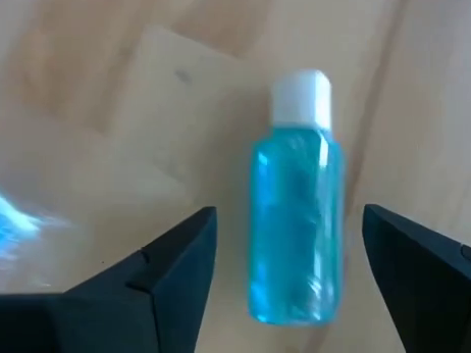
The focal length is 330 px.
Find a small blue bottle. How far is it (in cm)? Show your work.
Location: (295, 225)
Endpoints: (295, 325), (299, 72)
Apparent size = sqrt((299 - 295)^2 + (325 - 72)^2) = 253 px
True size: about 8.7 cm
Depth = focal length * true size / apparent size = 330 * 8.7 / 253 = 11.3 cm
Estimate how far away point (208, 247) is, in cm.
9.2
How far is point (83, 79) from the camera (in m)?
0.13
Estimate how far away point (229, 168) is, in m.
0.14
